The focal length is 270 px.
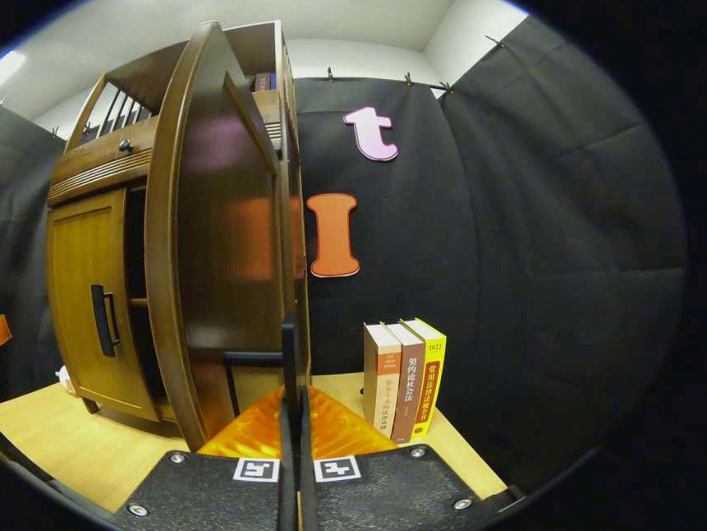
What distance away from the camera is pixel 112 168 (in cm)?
22.2

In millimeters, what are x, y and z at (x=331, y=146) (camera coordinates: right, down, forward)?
(-47, -383, 680)

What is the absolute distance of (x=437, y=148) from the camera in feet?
2.351

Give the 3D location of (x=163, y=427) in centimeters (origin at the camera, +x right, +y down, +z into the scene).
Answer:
(-31.2, 34.0, 28.9)

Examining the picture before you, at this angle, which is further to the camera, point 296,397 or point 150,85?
point 150,85

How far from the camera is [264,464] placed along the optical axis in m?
0.057

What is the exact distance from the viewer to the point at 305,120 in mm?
671

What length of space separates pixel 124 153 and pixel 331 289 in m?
0.575

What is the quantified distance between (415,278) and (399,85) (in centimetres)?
75.9

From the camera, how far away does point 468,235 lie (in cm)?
71.8

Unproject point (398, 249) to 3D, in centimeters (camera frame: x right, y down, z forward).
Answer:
(12.3, -4.8, 70.0)

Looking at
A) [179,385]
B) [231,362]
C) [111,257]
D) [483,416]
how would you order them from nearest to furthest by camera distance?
1. [179,385]
2. [231,362]
3. [111,257]
4. [483,416]

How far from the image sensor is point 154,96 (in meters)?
0.421

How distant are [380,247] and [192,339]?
0.622 m

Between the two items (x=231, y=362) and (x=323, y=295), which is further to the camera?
(x=323, y=295)

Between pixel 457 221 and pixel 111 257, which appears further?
pixel 457 221

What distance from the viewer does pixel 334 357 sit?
67.6 cm

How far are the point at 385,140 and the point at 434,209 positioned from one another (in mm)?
269

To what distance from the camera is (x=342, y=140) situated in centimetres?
68.5

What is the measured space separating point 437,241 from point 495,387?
518 mm

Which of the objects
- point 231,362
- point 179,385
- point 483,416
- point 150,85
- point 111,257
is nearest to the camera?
point 179,385

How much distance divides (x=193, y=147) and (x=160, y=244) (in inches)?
2.23

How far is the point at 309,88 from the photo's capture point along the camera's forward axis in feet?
2.240
